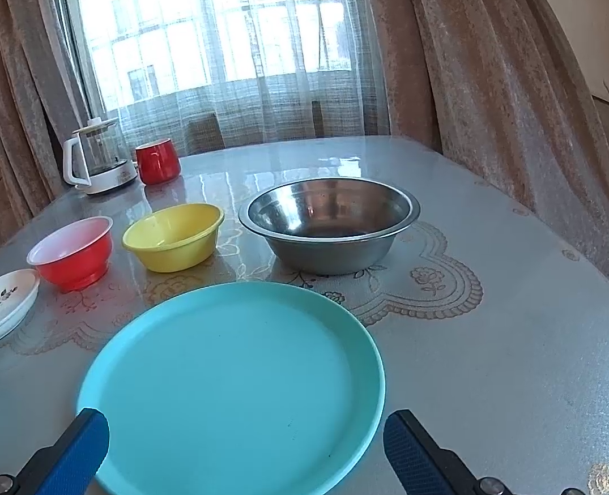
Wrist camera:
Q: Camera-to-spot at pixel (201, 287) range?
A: 0.320 meters
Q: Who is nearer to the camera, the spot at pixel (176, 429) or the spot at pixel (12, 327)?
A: the spot at pixel (176, 429)
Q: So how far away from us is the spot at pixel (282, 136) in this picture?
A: 1.150 meters
